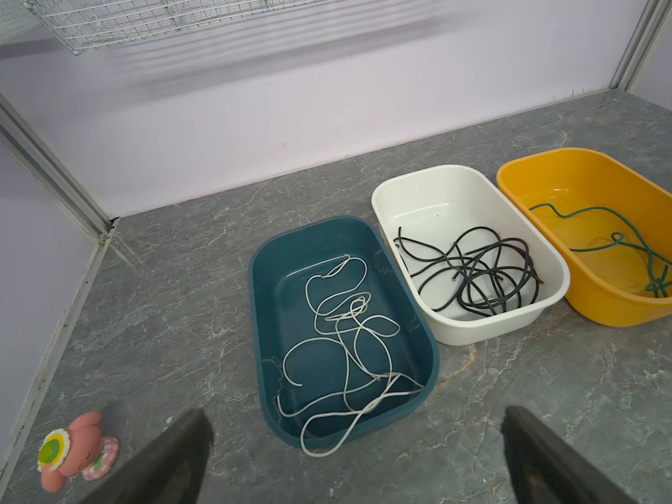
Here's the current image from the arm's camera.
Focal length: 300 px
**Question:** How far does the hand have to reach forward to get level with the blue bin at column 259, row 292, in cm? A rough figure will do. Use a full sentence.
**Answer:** The approach-axis offset between the TCP and the blue bin at column 259, row 292 is 24 centimetres.

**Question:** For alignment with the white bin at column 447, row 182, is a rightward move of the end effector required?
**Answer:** Yes.

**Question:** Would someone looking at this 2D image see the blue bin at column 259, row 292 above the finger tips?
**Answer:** Yes.

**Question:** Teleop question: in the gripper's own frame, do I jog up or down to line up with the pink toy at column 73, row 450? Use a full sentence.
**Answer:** For pointing at the pink toy at column 73, row 450, the required vertical shift in the tool frame is down.

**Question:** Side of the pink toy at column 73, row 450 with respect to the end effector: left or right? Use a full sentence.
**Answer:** To grasp the pink toy at column 73, row 450, the jaws have to slide left.

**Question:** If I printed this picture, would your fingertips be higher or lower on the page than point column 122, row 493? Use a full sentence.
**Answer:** The fingertips are higher in the picture.

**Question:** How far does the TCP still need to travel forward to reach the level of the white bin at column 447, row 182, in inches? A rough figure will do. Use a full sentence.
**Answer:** To be level with the white bin at column 447, row 182, the gripper must still advance 15 inches.

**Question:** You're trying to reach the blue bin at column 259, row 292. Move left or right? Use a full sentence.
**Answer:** To line up with the blue bin at column 259, row 292, the gripper must shift left.

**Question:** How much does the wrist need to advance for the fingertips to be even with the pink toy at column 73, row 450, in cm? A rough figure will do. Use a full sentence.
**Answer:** The gripper's remaining advance to be level with the pink toy at column 73, row 450 is 11 centimetres.

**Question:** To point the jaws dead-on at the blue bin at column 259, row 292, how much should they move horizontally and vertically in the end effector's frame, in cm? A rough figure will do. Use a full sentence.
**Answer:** The in-plane displacement from the gripper axis to the blue bin at column 259, row 292 amounts to 10 centimetres left and 11 centimetres down.

